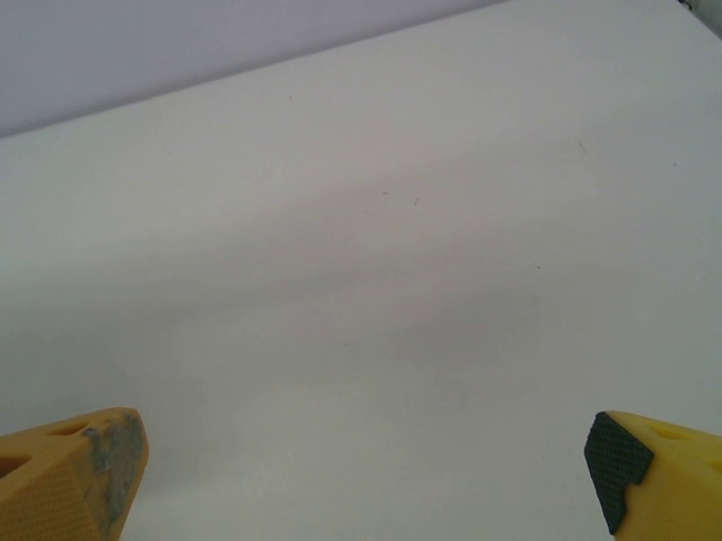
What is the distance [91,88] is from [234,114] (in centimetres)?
18.2

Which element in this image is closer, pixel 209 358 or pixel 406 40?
pixel 209 358

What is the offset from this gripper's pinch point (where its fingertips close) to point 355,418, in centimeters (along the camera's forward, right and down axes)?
(17.2, -0.6, 5.4)

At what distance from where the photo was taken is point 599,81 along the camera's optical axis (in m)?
0.38

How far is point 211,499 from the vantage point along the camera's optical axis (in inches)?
10.05

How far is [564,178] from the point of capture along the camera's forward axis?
333mm

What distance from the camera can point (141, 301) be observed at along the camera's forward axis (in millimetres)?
346

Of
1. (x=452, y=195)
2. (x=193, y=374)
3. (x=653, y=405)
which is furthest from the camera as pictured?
(x=452, y=195)

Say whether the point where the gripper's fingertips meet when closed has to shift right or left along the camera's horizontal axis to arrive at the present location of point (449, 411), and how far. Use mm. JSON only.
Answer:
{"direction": "right", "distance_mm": 49}

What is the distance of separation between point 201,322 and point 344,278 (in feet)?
0.36

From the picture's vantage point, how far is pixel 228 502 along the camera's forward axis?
0.25 m

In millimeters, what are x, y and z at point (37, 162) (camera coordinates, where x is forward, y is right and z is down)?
(479, -358, -118)

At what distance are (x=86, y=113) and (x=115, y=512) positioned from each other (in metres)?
0.57

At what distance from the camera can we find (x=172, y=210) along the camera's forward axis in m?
0.40

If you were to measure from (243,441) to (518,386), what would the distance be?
0.558ft

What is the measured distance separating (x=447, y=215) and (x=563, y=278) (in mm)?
95

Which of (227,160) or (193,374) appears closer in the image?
(193,374)

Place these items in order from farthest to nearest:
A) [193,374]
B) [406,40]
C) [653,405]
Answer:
[406,40] > [193,374] > [653,405]

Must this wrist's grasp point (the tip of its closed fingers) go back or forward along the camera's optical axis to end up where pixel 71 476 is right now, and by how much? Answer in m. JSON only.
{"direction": "back", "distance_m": 0.021}

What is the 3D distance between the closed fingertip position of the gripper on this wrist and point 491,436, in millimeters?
177

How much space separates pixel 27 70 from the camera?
470mm

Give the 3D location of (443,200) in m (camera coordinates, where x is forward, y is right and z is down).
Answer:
(0.344, 0.063, -0.055)

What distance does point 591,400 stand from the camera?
24.6 cm

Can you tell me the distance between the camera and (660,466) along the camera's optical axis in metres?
0.07

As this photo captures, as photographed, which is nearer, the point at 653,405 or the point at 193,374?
the point at 653,405

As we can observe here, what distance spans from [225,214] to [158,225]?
6.3 cm

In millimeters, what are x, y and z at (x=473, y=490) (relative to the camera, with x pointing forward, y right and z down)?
(233, 58, 118)
